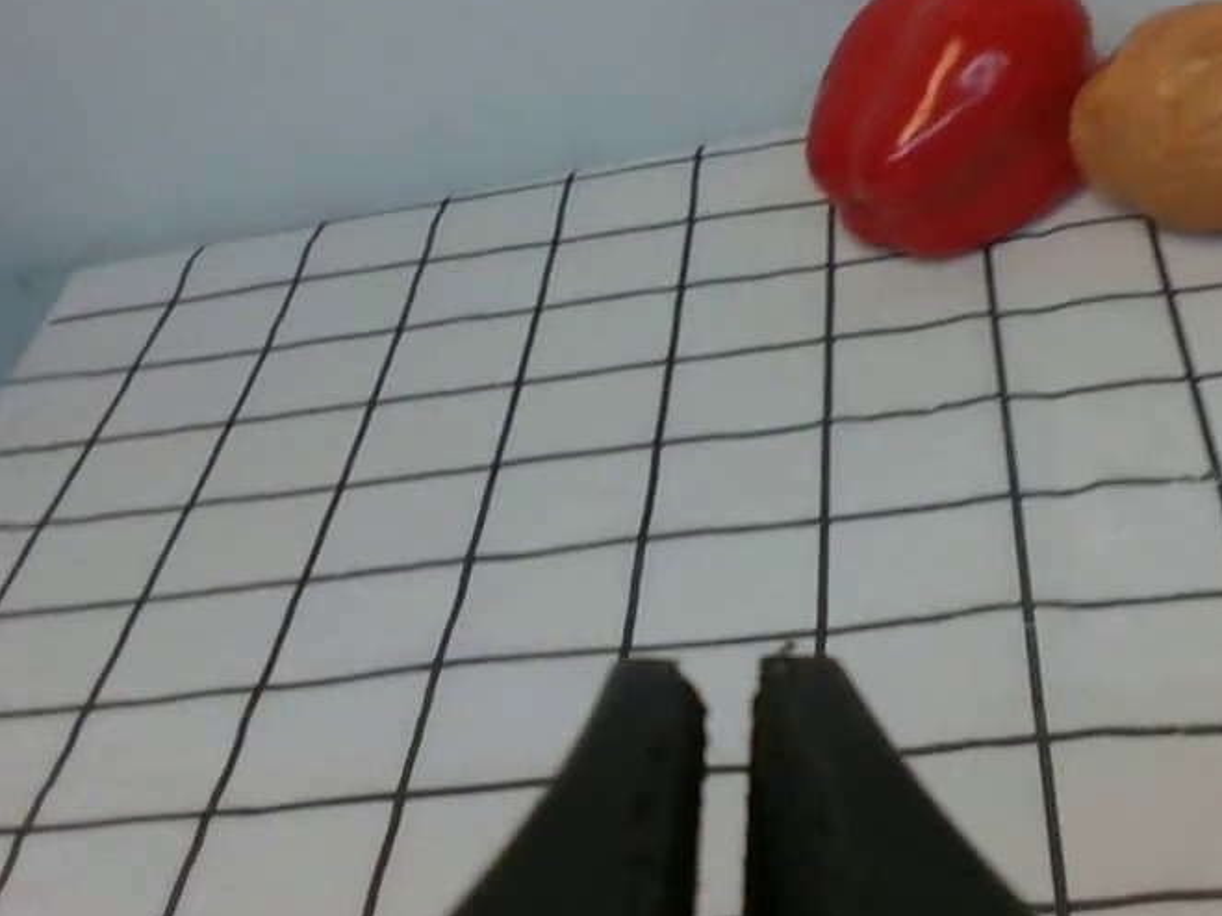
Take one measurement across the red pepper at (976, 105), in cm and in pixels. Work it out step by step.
Real span ~ 7.2 cm
Endpoints: (819, 86), (1069, 117)
Span in the image = sqrt((1069 - 819)**2 + (117 - 86)**2) = 252 px
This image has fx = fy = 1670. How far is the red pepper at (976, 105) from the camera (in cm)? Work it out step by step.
Depth = focal length * real span / span in the image = 1670 * 7.2 / 252 = 47.7 cm
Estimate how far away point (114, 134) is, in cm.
59.7
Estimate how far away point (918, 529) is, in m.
0.39
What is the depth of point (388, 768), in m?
0.37
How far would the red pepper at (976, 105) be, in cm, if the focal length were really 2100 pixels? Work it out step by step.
Depth = focal length * real span / span in the image = 2100 * 7.2 / 252 = 60.0 cm
